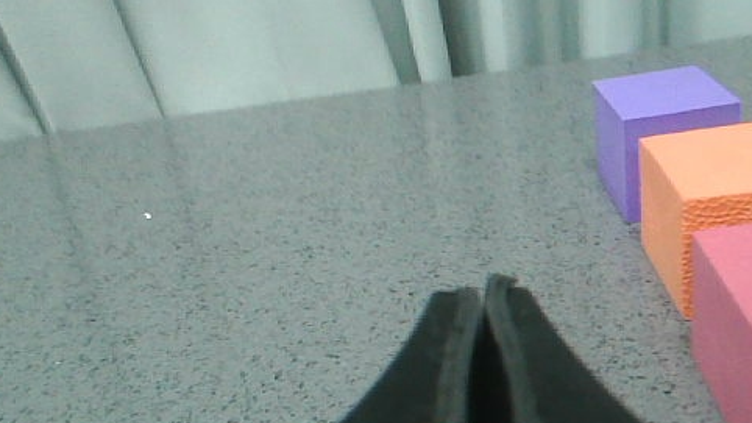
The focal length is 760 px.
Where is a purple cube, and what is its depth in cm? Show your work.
Position in the image: (681, 99)
Edges: (599, 168), (700, 69)
Apparent span = sqrt((700 - 599)^2 + (168 - 69)^2) = 141 px
Actual span ≈ 7.8 cm
Depth = focal length * actual span / apparent span = 760 * 7.8 / 141 = 42.0 cm
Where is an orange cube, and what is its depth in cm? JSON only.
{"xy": [735, 174], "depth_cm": 31.8}
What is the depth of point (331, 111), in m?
0.61
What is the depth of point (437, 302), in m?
0.11
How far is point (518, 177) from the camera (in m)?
0.47
